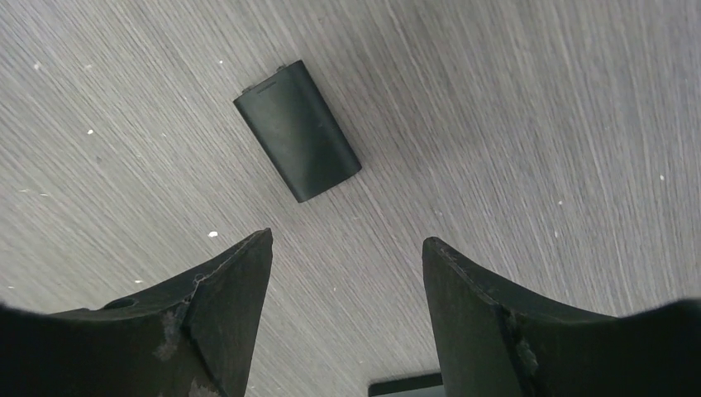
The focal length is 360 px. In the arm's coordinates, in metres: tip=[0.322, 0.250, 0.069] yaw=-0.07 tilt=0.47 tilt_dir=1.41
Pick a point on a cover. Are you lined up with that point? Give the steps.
Cover: at (298, 130)
Spot straight below the gripper: (342, 190)
Offset right in the image ≈ -0.023 m
Offset up in the image ≈ 0.037 m
Image right, in the arm's axes = (cos(yaw), sin(yaw)) = (cos(-0.07), sin(-0.07)) = (0.998, -0.070)
Image up, in the arm's axes = (-sin(yaw), cos(yaw)) = (0.070, 0.998)
Move = offset right × image right + offset up × image up = -0.023 × (0.998, -0.070) + 0.037 × (0.070, 0.998) = (-0.020, 0.039) m
Target = tip + move = (0.322, 0.250) + (-0.020, 0.039) = (0.302, 0.289) m
Distance to move = √((-0.020)² + 0.039²) = 0.044 m
Lined up (within 0.02 m)? 0.044 ≥ 0.02, so no
